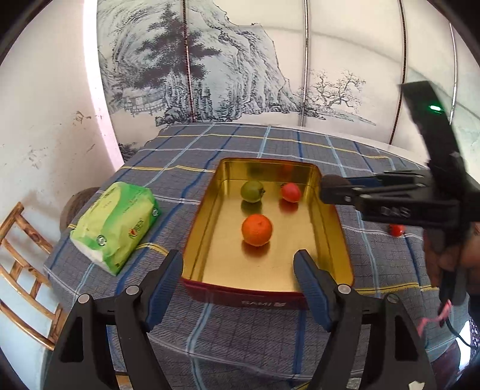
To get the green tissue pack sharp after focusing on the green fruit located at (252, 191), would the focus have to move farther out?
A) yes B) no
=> B
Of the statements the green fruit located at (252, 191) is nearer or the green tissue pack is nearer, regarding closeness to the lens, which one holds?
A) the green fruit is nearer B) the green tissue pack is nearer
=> B
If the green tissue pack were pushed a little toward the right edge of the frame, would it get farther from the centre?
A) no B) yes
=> A
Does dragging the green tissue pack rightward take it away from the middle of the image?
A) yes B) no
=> B
